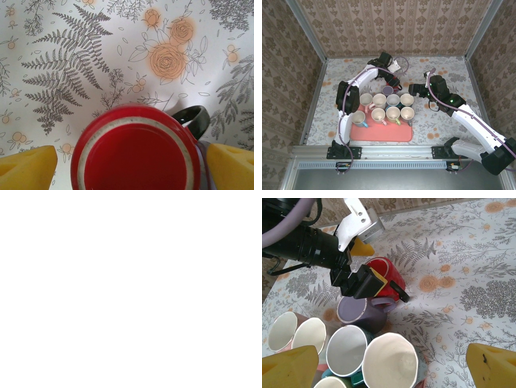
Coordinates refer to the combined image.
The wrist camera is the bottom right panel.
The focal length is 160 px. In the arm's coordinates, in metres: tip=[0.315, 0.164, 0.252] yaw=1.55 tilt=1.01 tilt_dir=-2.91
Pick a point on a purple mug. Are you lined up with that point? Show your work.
Purple mug: pixel (355, 312)
Spot straight below the gripper: (439, 371)
Error right in the image ≈ -0.134 m
Error up in the image ≈ 0.103 m
Image right, in the arm's axes = (cos(yaw), sin(yaw)) = (cos(1.55), sin(1.55)) = (0.021, 1.000)
Image up, in the arm's axes = (-sin(yaw), cos(yaw)) = (-1.000, 0.021)
Move = error right · image right + error up · image up = -0.134 · (0.021, 1.000) + 0.103 · (-1.000, 0.021) = (-0.106, -0.132) m
Target = tip + move = (0.315, 0.164) + (-0.106, -0.132) = (0.209, 0.032) m
Distance to move = √((-0.106)² + (-0.132)²) = 0.169 m
Lined up (within 0.02 m)? 0.169 ≥ 0.02, so no
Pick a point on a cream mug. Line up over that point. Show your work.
Cream mug: pixel (389, 362)
Spot straight below the gripper: (439, 371)
Error right in the image ≈ -0.078 m
Error up in the image ≈ 0.014 m
Image right, in the arm's axes = (cos(yaw), sin(yaw)) = (cos(1.55), sin(1.55)) = (0.021, 1.000)
Image up, in the arm's axes = (-sin(yaw), cos(yaw)) = (-1.000, 0.021)
Move = error right · image right + error up · image up = -0.078 · (0.021, 1.000) + 0.014 · (-1.000, 0.021) = (-0.016, -0.078) m
Target = tip + move = (0.315, 0.164) + (-0.016, -0.078) = (0.299, 0.086) m
Distance to move = √((-0.016)² + (-0.078)²) = 0.080 m
Already lined up (within 0.02 m)? 0.080 ≥ 0.02, so no
